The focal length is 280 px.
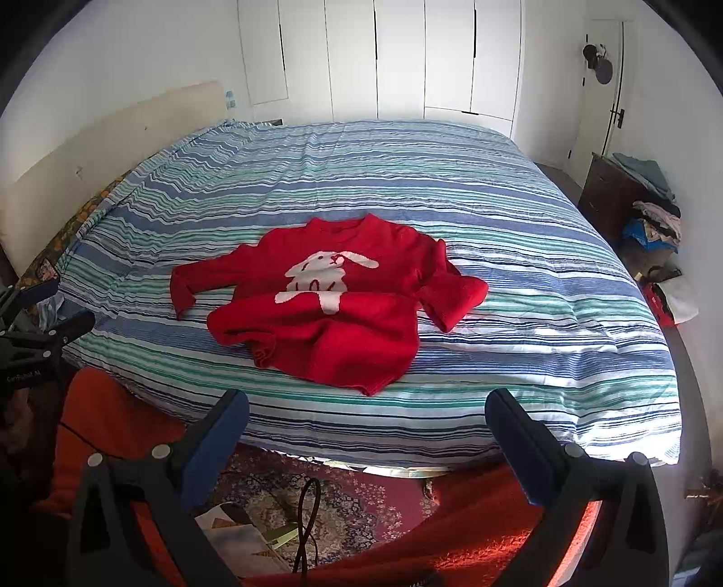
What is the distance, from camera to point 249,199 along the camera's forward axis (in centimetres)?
77.3

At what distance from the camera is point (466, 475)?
31.5 cm

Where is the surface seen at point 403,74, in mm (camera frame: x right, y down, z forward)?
(309, -1896, 1630)

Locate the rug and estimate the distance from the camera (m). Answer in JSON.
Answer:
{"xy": [353, 497], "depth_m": 0.621}

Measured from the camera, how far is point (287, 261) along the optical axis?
0.55 metres

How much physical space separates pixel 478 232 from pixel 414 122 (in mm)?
1175

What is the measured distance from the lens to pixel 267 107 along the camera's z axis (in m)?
1.92

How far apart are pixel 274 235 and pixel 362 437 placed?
1.582ft

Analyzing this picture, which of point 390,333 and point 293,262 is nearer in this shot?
point 390,333

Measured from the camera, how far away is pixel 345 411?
31.9cm

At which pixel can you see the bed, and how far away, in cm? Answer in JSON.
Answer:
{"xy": [542, 253], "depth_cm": 53.0}

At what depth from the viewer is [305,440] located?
32.5cm

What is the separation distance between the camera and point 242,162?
1041 millimetres

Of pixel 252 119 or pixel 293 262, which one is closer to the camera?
pixel 293 262

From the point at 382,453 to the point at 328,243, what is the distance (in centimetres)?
42.5

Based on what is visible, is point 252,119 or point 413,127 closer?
point 413,127

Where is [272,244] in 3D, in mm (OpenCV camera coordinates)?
(-207, -145, 584)

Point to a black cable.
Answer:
(310, 519)

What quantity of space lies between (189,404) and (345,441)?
9.59 inches

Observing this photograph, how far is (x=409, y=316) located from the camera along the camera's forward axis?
1.317 ft

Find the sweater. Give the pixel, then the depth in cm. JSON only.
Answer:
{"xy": [330, 307], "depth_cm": 42.7}
